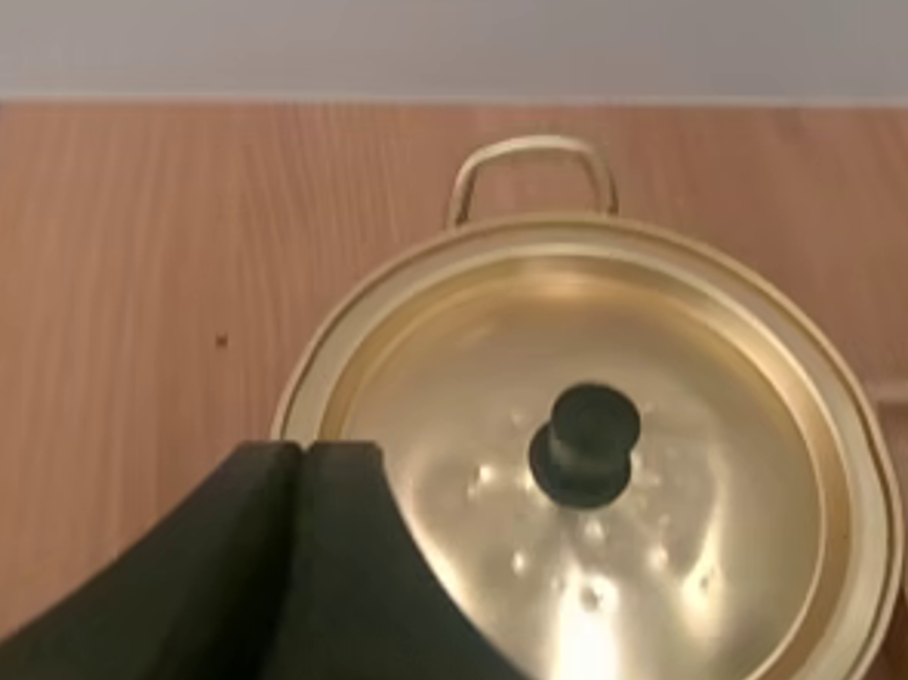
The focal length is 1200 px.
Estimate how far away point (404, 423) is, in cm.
33.4
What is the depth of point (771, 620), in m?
0.30
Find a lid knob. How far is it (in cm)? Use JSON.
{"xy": [580, 453], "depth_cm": 29.9}
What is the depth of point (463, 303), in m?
0.36
